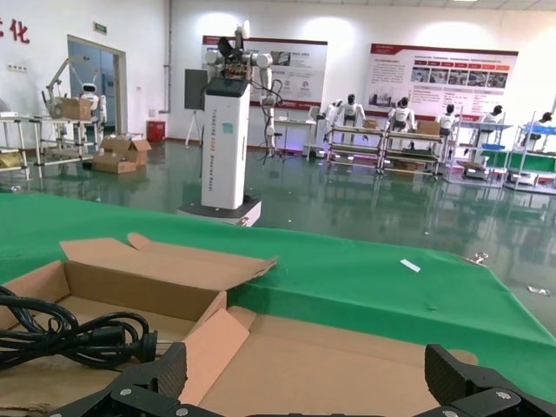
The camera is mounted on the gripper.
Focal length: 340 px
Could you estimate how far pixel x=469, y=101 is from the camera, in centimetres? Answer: 584.4 centimetres
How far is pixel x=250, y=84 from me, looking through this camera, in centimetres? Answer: 259.1 centimetres
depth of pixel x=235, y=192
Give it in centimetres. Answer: 266.5 centimetres
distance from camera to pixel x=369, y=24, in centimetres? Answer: 583.8 centimetres
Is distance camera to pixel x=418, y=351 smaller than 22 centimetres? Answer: No
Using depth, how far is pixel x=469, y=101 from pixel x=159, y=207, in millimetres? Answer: 5437 millimetres
